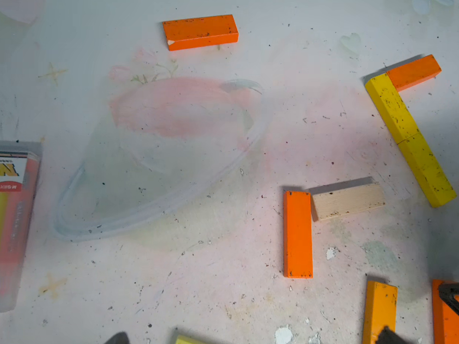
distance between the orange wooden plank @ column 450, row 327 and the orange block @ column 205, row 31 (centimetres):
43.1
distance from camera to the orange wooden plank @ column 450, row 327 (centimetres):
27.7
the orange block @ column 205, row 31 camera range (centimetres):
31.1
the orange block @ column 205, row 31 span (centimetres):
8.7
